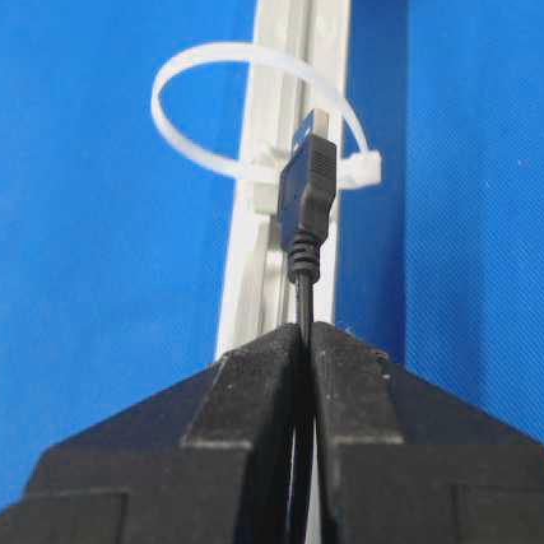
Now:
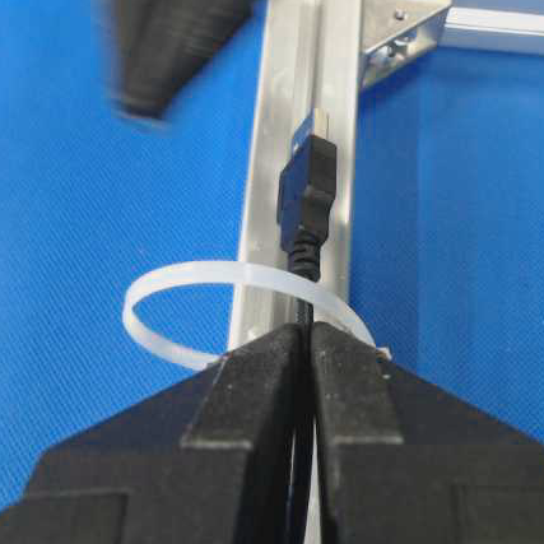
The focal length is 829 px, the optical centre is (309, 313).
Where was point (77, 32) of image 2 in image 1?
out of view
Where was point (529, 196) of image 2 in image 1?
[509, 60]
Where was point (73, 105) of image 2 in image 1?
out of view
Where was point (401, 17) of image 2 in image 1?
out of view
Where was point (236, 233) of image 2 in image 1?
[245, 90]
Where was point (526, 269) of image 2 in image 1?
[505, 121]
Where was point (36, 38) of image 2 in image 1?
out of view
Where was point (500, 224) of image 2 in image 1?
[482, 84]
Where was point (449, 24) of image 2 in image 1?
out of view
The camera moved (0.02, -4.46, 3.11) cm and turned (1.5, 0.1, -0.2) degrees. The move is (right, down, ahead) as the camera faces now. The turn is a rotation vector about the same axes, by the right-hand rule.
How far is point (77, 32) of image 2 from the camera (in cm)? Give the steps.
Same point in image 1: out of view, so can't triangulate
Depth: about 29.5 cm
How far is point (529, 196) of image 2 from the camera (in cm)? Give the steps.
Same point in image 1: (509, 60)
Lens distortion: small
Corrected for the turn = (509, 60) rotated by (-1.5, -0.1, 0.2) degrees = (507, 84)
Shift in y = 84 - 196 = -112 px
Pixels from centre = 84 - 313 = -229 px
Depth = (focal length * move down - pixels from centre * move ahead) / shift = (829 * (-4.46) - (-229) * 3.11) / (-112) = (-3697.34 - (-712.19)) / (-112) = -2985.15 / (-112) = 26.7 cm
